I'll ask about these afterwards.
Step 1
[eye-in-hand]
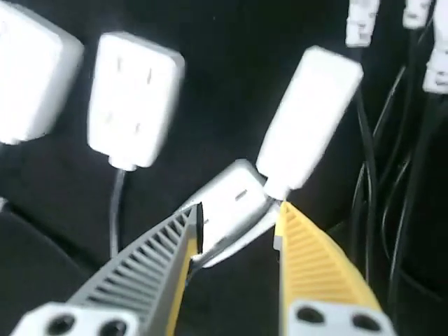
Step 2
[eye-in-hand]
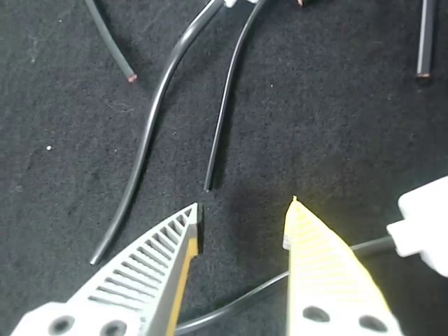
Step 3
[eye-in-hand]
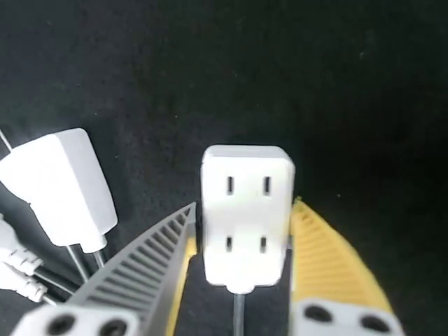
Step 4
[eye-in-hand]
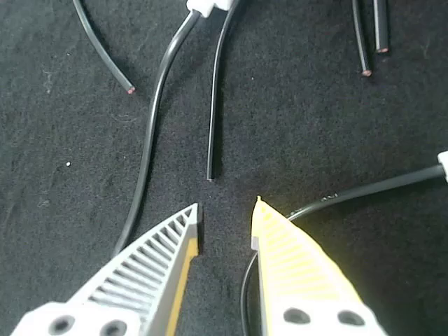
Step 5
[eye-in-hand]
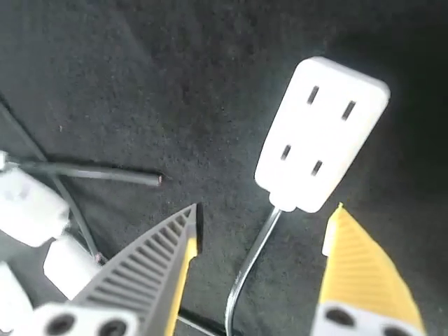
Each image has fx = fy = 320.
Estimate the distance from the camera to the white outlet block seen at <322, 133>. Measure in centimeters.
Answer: 11.9
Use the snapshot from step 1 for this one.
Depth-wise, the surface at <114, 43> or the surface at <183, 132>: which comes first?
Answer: surface at <114, 43>
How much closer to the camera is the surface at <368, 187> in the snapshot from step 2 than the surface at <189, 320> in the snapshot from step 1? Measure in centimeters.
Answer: 6.5
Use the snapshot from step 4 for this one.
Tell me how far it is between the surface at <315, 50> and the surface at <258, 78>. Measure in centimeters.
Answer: 2.7
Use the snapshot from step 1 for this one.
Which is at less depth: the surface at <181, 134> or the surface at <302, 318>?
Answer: surface at <302, 318>
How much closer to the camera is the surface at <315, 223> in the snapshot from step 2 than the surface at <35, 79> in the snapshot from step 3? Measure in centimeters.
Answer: 4.5
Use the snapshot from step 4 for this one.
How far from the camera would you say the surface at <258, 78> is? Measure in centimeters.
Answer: 14.8
